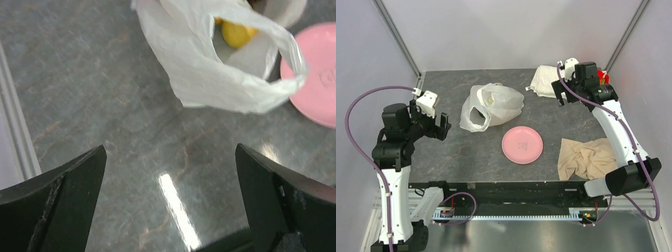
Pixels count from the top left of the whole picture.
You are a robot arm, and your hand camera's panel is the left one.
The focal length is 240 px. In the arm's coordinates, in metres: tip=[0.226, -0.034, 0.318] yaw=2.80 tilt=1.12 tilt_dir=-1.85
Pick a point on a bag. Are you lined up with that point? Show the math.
Bag: at (212, 62)
Going straight down, the gripper lands at: (192, 166)
Offset right in the picture ≈ 0.033 m
Offset up in the picture ≈ 0.098 m
Picture right, in the arm's axes = (cos(yaw), sin(yaw)) = (cos(2.80), sin(2.80)) = (-0.942, 0.335)
Picture up, in the arm's axes = (-sin(yaw), cos(yaw)) = (-0.335, -0.942)
Move = offset right · picture right + offset up · picture up = 0.033 · (-0.942, 0.335) + 0.098 · (-0.335, -0.942) = (-0.064, -0.081) m
New position = tip + move = (0.226, -0.034) + (-0.064, -0.081) = (0.162, -0.115) m
Length of the move = √((-0.064)² + (-0.081)²) = 0.103 m
Lined up (within 0.02 m)? 0.103 ≥ 0.02, so no
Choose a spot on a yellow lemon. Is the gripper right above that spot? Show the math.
Yellow lemon: at (238, 33)
Going straight down, the gripper lands at: (192, 166)
Offset right in the picture ≈ 0.091 m
Offset up in the picture ≈ 0.238 m
Picture right, in the arm's axes = (cos(yaw), sin(yaw)) = (cos(2.80), sin(2.80)) = (-0.942, 0.335)
Picture up, in the arm's axes = (-sin(yaw), cos(yaw)) = (-0.335, -0.942)
Move = offset right · picture right + offset up · picture up = 0.091 · (-0.942, 0.335) + 0.238 · (-0.335, -0.942) = (-0.165, -0.194) m
New position = tip + move = (0.226, -0.034) + (-0.165, -0.194) = (0.061, -0.228) m
Length of the move = √((-0.165)² + (-0.194)²) = 0.255 m
Lined up (within 0.02 m)? 0.255 ≥ 0.02, so no
